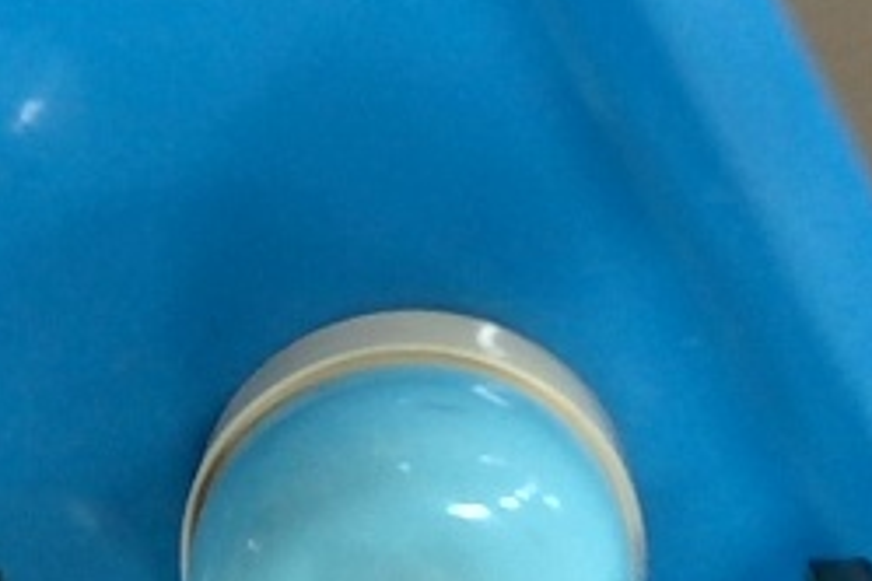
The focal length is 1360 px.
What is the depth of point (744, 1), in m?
0.162
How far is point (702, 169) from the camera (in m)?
0.171
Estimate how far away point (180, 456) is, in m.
0.200
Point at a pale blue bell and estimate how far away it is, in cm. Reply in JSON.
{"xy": [411, 554], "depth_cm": 15.8}
